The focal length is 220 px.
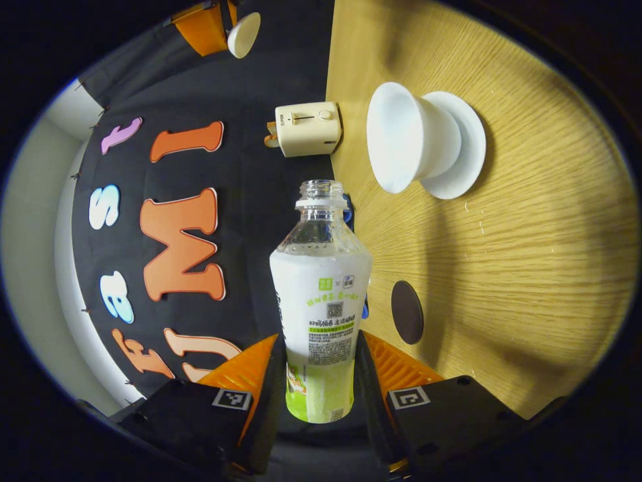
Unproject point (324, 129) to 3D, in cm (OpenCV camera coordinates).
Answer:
(0.8, -28.5, 42.3)

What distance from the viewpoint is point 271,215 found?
594 mm

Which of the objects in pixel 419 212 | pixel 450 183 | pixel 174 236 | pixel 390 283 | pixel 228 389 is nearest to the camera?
pixel 228 389

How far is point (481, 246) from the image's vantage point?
0.414ft

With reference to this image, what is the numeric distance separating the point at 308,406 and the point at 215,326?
55.3cm

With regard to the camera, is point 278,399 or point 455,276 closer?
point 278,399

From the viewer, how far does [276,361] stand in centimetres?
10.1

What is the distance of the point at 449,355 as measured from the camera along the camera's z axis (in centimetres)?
15.4

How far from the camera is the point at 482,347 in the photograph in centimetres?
11.2

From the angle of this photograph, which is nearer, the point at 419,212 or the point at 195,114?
the point at 419,212

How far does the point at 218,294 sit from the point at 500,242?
0.625 meters

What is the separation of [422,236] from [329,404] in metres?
0.199

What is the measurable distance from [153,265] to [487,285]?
2.552ft

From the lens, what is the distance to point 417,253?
225mm

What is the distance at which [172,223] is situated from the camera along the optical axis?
1.768 ft

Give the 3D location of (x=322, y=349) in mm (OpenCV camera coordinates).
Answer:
(1, 66, 101)

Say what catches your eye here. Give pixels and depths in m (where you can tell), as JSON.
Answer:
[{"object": "water bottle", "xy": [322, 294]}, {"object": "dark round coaster", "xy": [407, 312], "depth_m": 0.253}, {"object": "matching white saucer", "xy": [461, 150], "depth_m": 0.107}, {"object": "teacup", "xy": [402, 138]}]

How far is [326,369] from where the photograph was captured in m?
0.104
